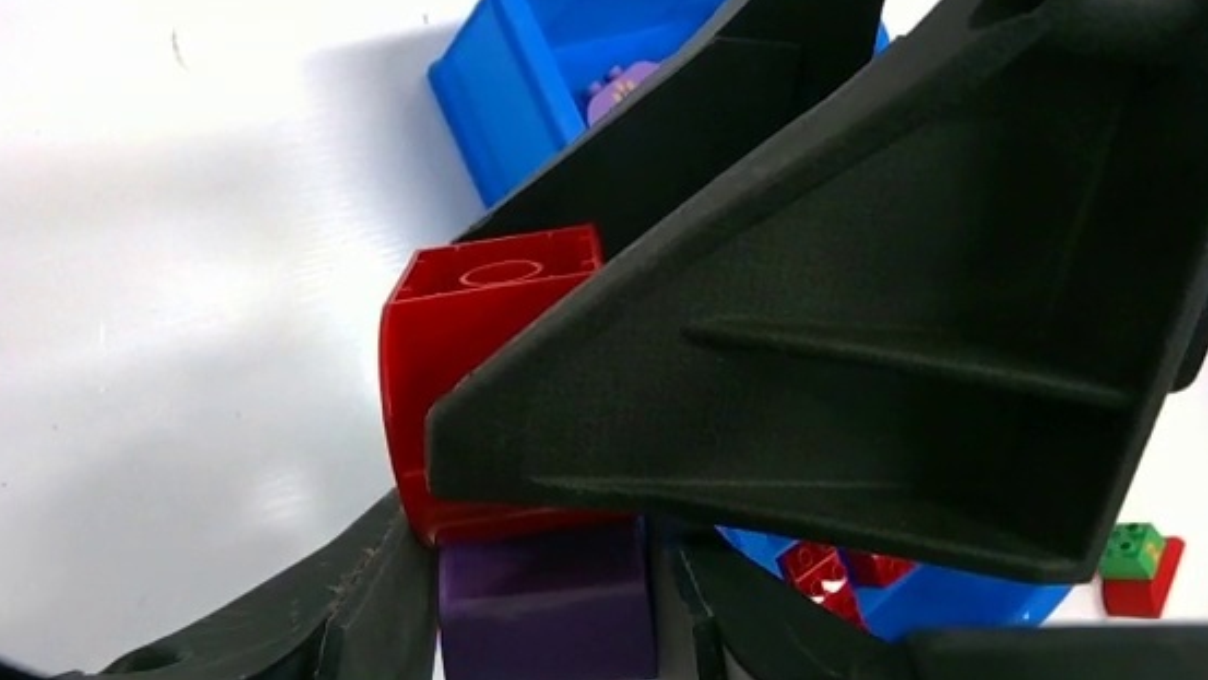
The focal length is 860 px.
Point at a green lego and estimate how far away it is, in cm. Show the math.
Pixel: (1134, 545)
Edges: (1130, 577), (1133, 523)
Span in pixels = sqrt((1133 - 1130)^2 + (577 - 523)^2) = 54 px
Actual span ≈ 3.5 cm
Depth = focal length * actual span / span in pixels = 860 * 3.5 / 54 = 55.7 cm
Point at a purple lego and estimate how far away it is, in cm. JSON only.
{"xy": [547, 611], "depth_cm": 11.7}
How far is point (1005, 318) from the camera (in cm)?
9.9
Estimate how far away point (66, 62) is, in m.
0.304
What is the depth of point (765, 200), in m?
0.089
